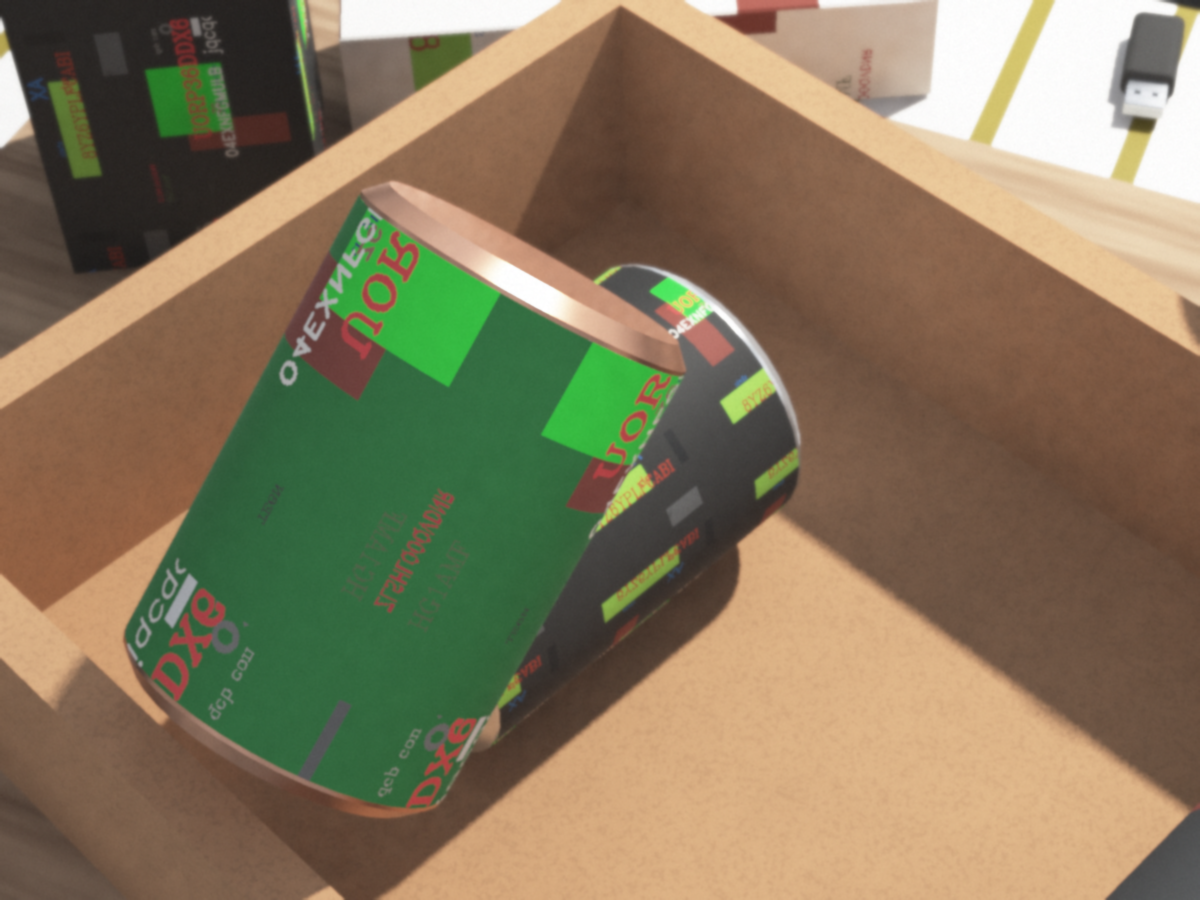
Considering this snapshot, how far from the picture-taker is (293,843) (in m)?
0.554

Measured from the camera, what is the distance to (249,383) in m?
0.613

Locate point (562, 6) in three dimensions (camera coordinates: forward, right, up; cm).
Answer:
(64.1, -1.0, 12.1)

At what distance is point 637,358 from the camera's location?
44.6 centimetres

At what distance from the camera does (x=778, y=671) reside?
22.87 inches

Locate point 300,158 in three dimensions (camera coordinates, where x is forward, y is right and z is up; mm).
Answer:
(663, -84, 82)

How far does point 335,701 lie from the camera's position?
0.447 metres

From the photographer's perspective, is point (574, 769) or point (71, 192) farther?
point (71, 192)

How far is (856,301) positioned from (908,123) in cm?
10.2

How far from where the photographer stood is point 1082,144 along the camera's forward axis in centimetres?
70.9

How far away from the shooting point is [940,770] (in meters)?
0.560

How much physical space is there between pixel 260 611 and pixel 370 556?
2.4 cm

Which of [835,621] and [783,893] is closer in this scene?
[783,893]

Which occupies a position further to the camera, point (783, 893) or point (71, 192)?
point (71, 192)

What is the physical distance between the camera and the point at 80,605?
0.603 metres

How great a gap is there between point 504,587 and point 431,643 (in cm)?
1.8

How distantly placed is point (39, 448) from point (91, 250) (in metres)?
0.127
